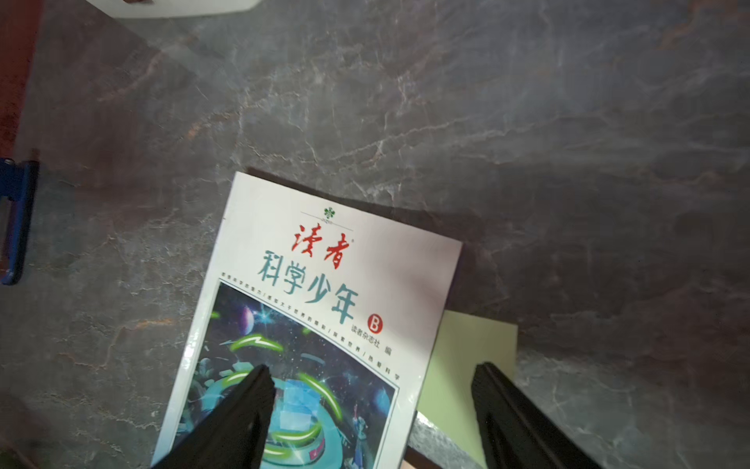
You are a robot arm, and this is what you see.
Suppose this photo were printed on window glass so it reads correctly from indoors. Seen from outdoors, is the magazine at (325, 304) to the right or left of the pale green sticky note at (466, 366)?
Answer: Right
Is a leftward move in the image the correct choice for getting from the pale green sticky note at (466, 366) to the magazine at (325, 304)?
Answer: Yes
